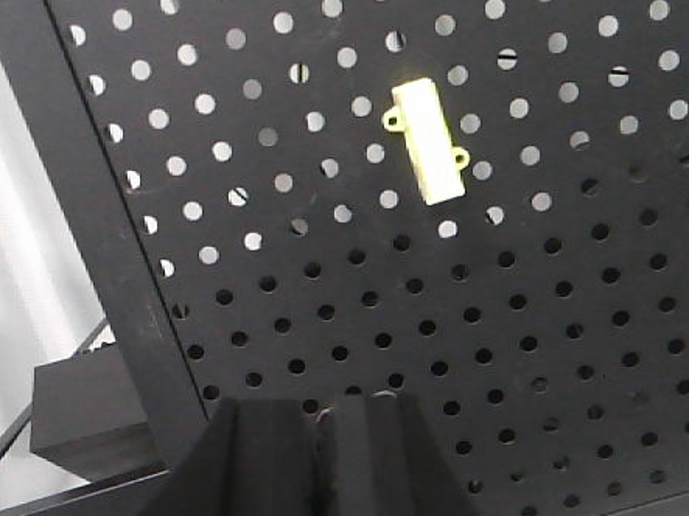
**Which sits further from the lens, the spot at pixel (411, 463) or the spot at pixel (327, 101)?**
the spot at pixel (327, 101)

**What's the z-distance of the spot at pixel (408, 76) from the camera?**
244 mm

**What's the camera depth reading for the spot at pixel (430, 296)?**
262 mm

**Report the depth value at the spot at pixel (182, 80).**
240 mm

